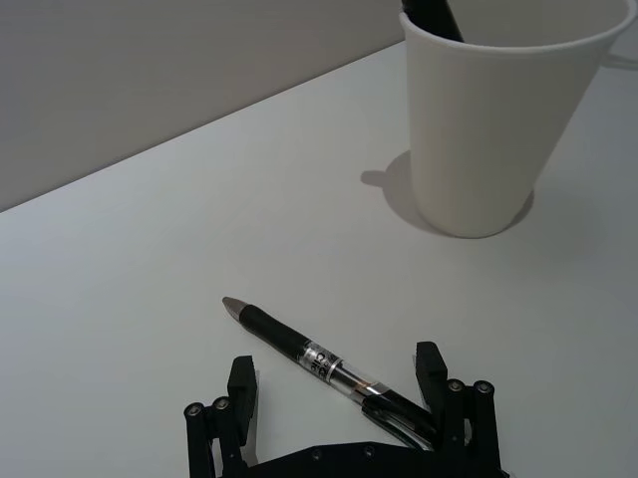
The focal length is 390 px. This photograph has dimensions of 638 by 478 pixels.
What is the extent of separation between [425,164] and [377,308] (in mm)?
77

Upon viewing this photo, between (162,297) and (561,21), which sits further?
(162,297)

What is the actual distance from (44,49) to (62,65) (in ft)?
0.040

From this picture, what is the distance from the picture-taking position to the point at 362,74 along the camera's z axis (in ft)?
1.189

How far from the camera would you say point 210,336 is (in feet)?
0.649

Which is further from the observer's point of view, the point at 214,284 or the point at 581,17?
the point at 214,284

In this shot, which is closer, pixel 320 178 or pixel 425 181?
pixel 425 181

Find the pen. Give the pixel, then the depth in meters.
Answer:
(309, 353), 0.173 meters

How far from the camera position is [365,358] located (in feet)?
0.599

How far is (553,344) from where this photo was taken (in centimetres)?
18.1

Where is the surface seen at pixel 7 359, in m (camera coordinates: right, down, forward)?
(-0.163, 0.066, 0.202)

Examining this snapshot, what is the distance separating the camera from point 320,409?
16.7 centimetres

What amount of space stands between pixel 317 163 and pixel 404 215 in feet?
0.265

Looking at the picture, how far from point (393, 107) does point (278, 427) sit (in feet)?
0.859

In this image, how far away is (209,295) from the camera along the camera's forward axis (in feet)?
0.708

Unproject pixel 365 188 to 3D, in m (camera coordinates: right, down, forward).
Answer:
(0.030, -0.030, 0.266)

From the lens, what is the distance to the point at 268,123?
1.059ft

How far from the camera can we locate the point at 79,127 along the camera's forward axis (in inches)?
10.86
